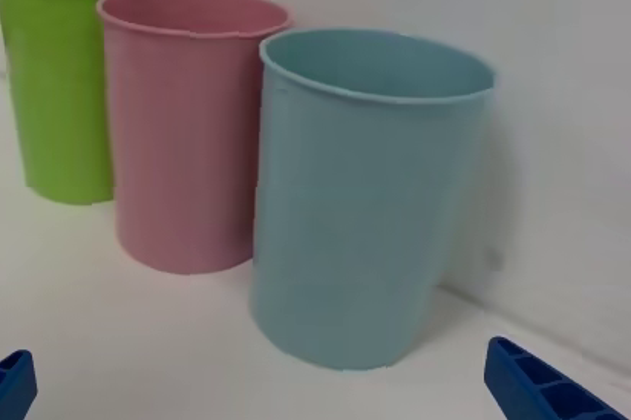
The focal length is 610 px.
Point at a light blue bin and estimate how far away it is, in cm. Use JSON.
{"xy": [363, 167], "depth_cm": 37.5}
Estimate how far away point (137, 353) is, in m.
0.453
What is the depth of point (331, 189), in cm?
39.0
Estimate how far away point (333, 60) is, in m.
0.488
